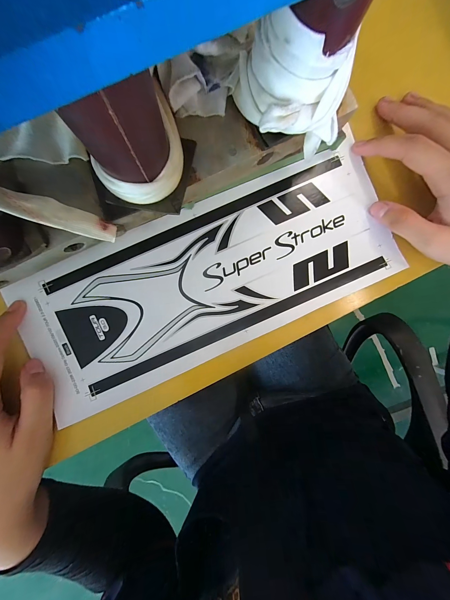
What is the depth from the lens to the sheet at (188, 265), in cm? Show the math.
Edges: (29, 354), (376, 193)
Actual span across the line of sight ≈ 32.2 cm
Apparent span = √((376 - 29)² + (354 - 193)²) = 383 px
Focal length ≈ 230 px
Depth = focal length × actual span / apparent span = 230 × 32.2 / 383 = 19.3 cm
